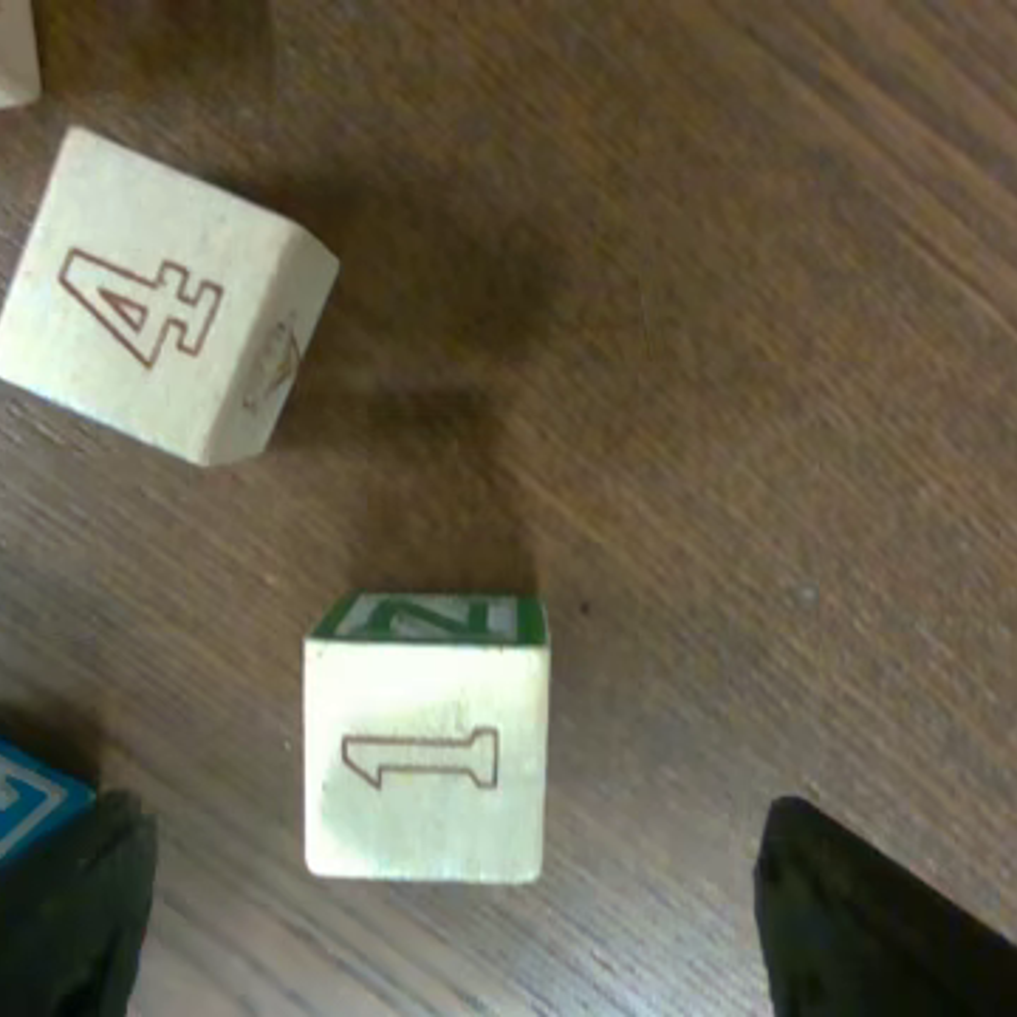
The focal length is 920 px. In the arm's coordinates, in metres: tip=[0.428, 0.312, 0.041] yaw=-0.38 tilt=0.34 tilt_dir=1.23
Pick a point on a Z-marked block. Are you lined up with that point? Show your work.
Z-marked block: at (430, 665)
Going straight down, the gripper lands at: (450, 782)
Gap right in the image: about -0.003 m
Gap up in the image: about 0.015 m
Image right, in the arm's axes = (cos(yaw), sin(yaw)) = (cos(-0.38), sin(-0.38)) = (0.929, -0.371)
Image up, in the arm's axes = (-sin(yaw), cos(yaw)) = (0.371, 0.929)
Move = gap right * image right + gap up * image up = -0.003 * (0.929, -0.371) + 0.015 * (0.371, 0.929) = (0.003, 0.015) m
Target = tip + move = (0.428, 0.312) + (0.003, 0.015) = (0.431, 0.327) m
Length of the move = sqrt(0.003^2 + 0.015^2) = 0.015 m
Lined up (within 0.02 m)? 0.015 < 0.02, so yes
